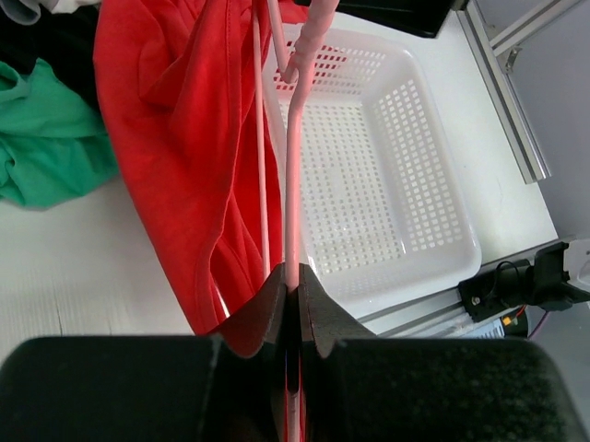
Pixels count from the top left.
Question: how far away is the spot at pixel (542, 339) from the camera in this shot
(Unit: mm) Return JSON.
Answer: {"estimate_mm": 651}

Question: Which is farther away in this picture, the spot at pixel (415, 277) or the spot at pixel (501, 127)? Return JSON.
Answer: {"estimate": "spot at pixel (501, 127)"}

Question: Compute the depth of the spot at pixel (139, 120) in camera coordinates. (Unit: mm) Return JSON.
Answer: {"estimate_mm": 297}

